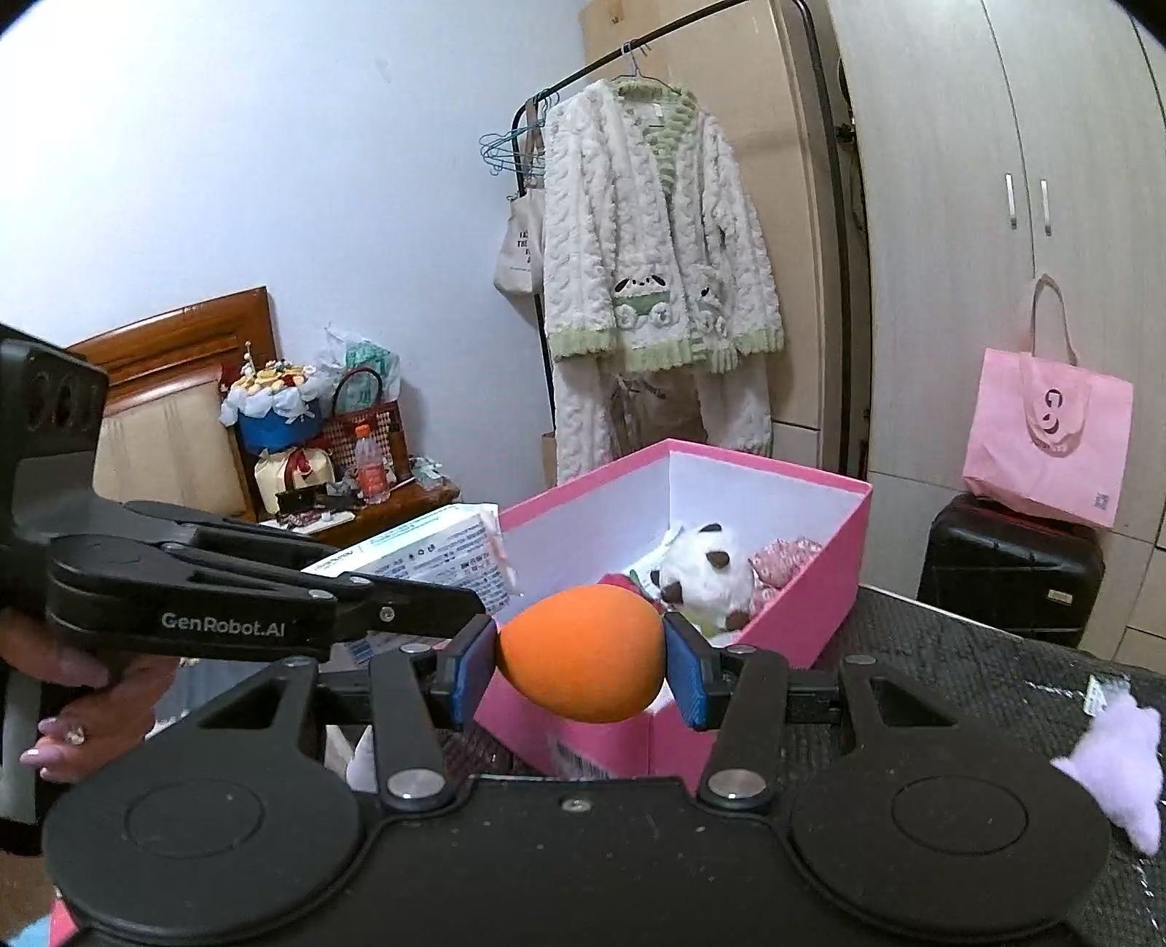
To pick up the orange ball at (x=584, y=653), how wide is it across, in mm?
41 millimetres
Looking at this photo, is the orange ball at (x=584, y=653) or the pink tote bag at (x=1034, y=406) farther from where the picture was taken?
The pink tote bag
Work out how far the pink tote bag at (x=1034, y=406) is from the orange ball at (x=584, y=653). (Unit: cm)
97 centimetres
